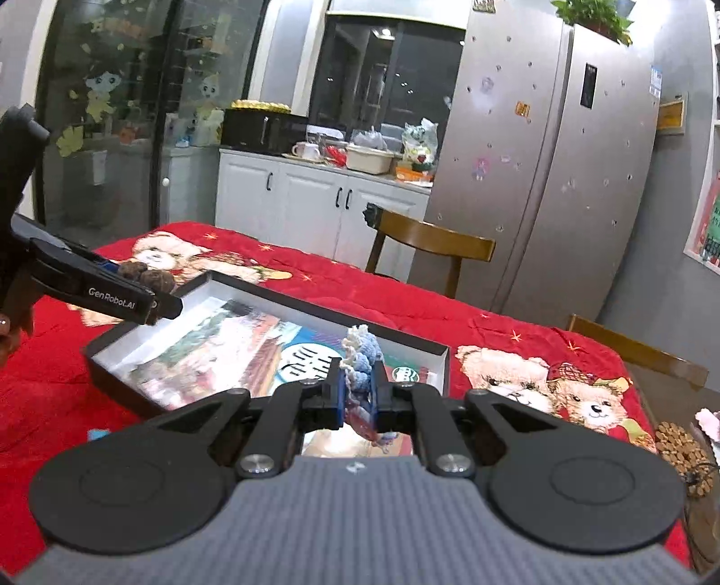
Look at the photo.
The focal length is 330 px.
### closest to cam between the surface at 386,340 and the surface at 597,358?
surface at 386,340

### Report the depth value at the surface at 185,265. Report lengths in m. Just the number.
0.50

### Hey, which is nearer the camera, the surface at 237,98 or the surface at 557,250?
surface at 557,250

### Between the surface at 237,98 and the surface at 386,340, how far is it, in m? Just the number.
2.31

